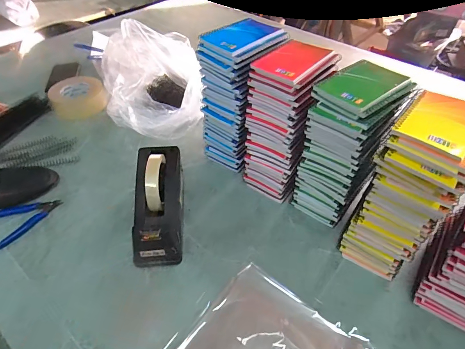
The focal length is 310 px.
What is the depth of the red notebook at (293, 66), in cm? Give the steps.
Edge pixels: (250, 66), (336, 53)
Real size ≈ 14.2 cm
Size in pixels = √((336 - 250)² + (66 - 53)²) = 87 px
Depth = focal length · real size / size in pixels = 310 · 14.2 / 87 = 50.6 cm
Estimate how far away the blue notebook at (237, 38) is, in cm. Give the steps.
Edge pixels: (199, 41), (284, 31)
Real size ≈ 15.1 cm
Size in pixels = √((284 - 199)² + (41 - 31)²) = 86 px
Depth = focal length · real size / size in pixels = 310 · 15.1 / 86 = 54.4 cm
